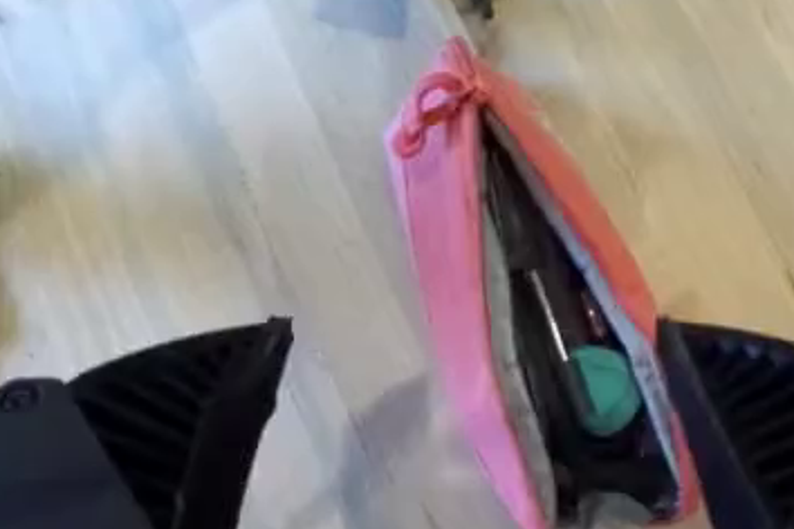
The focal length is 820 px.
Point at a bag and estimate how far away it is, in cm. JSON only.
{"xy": [537, 299], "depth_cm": 37.4}
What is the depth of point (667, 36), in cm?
42.6
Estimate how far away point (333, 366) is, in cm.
41.3
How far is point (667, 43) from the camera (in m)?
0.425
